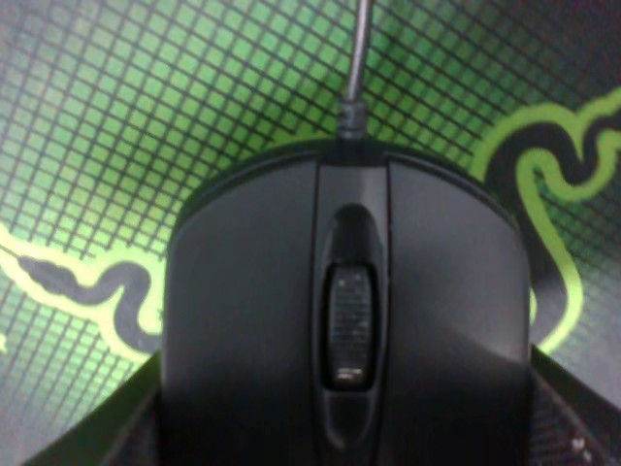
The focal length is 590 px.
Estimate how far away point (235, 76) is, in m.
0.111
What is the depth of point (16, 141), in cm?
11.5
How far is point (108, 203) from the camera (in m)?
0.123
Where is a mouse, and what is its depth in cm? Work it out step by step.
Location: (347, 293)
Opposite edges: (173, 233), (519, 233)
Span in the image = 519 - 173 = 346 px
True span ≈ 5.3 cm
Distance = focal length · true span / span in the image = 590 · 5.3 / 346 = 9.0 cm
